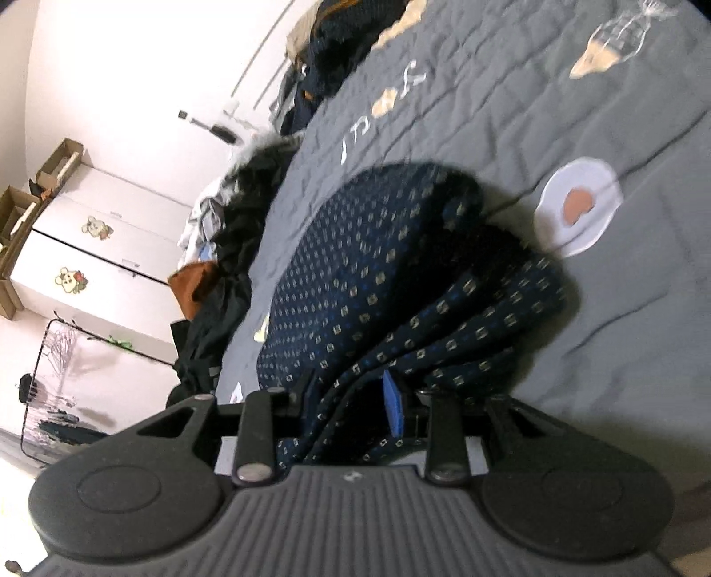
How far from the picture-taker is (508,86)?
0.24 m

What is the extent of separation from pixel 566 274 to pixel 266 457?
18.0 centimetres

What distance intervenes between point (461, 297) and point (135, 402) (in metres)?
2.58

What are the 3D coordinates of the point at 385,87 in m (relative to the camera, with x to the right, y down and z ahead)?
(0.055, -0.357, 0.477)

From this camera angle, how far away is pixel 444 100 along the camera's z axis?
32.9 centimetres

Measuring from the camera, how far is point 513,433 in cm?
6.8

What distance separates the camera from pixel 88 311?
5.380ft

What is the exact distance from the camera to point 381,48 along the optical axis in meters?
0.61

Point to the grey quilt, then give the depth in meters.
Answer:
[510, 111], 0.233 meters

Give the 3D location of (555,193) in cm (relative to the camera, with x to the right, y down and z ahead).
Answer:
(13.5, -7.0, 18.3)

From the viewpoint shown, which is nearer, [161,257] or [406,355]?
[406,355]

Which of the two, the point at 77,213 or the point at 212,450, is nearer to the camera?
the point at 212,450

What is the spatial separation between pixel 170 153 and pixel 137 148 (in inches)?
11.60

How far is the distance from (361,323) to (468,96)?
286mm

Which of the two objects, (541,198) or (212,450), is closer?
(212,450)

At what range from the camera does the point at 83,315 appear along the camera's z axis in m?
1.66

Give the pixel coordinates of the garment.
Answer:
[378, 275]

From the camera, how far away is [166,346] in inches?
76.82

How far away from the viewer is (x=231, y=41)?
130.0 cm
